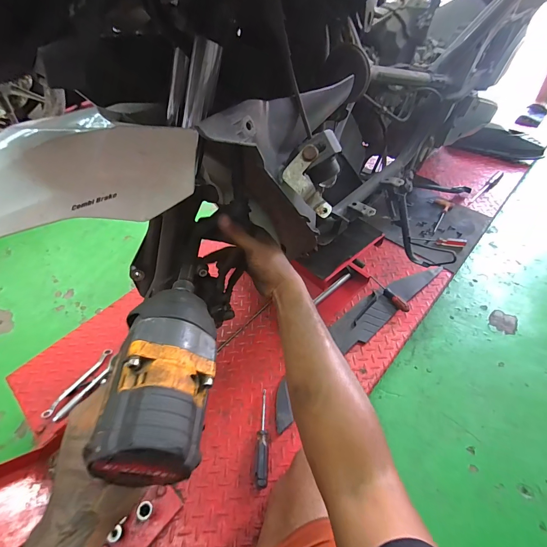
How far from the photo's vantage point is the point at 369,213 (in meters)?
0.680

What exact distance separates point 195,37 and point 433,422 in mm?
950

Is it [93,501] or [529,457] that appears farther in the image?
[529,457]

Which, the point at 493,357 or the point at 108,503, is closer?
the point at 108,503

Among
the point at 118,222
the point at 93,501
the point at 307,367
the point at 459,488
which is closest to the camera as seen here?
the point at 93,501

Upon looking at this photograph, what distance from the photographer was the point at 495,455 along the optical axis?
2.514ft

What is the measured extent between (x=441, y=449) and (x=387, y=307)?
1.228 ft

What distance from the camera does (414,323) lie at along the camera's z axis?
0.848m

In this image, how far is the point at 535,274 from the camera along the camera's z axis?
111.6 centimetres

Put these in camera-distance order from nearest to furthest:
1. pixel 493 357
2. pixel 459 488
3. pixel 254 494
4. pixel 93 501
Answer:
pixel 93 501, pixel 254 494, pixel 459 488, pixel 493 357

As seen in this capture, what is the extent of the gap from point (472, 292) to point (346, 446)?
38.69 inches

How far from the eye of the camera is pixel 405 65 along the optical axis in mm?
660

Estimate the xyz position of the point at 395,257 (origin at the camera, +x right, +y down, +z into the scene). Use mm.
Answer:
(393, -51, 1002)

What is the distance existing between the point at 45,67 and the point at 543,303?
1.345 metres

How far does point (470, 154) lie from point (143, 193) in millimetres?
1535

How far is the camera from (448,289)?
107.7 centimetres

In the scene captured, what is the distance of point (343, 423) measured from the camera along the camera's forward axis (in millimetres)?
314

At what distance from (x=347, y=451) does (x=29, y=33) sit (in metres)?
0.404

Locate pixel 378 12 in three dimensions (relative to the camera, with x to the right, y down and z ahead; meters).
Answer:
(0.203, -0.502, 0.600)

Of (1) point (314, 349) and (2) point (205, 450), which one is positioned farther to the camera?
(2) point (205, 450)

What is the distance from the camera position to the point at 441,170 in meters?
1.321

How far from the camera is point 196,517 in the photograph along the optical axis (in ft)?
1.955

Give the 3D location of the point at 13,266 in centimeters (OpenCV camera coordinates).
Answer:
(-102.4, -2.7, 122.8)
